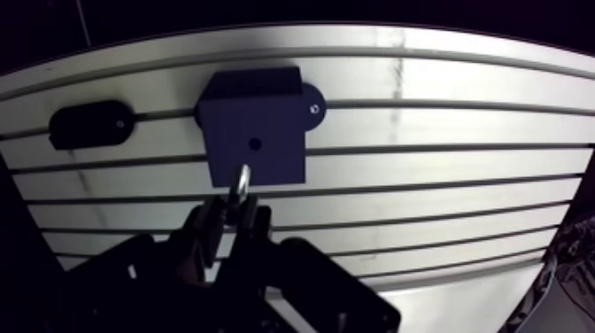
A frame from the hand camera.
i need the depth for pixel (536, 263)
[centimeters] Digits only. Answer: 46.2
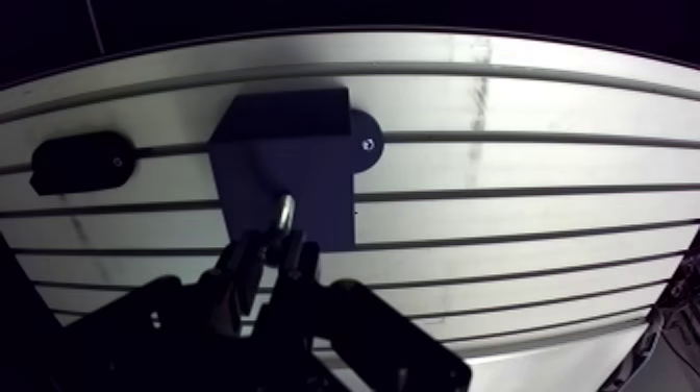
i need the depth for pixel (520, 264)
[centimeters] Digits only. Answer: 35.3
